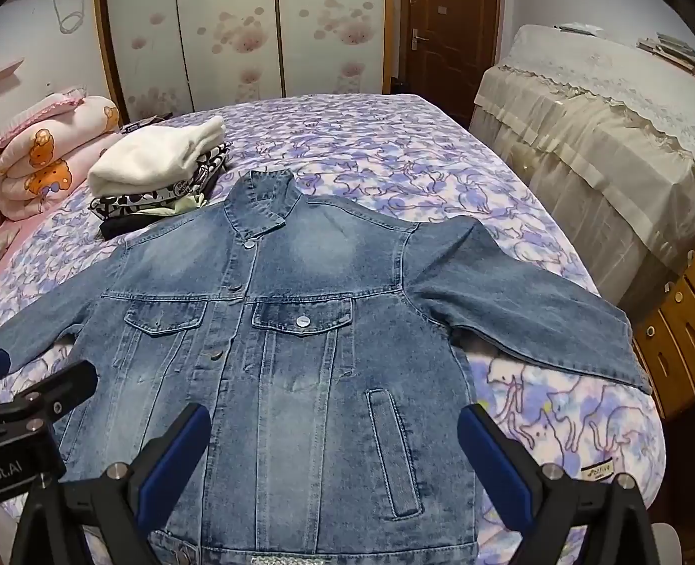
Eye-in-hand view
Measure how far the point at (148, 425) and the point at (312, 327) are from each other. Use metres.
0.221m

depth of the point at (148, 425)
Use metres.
0.250m

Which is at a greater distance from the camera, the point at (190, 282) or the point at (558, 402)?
the point at (190, 282)

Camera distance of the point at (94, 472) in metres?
0.200m

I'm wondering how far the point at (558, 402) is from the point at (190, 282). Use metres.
0.507m

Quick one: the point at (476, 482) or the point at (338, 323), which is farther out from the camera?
the point at (338, 323)

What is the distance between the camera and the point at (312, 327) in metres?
0.352m

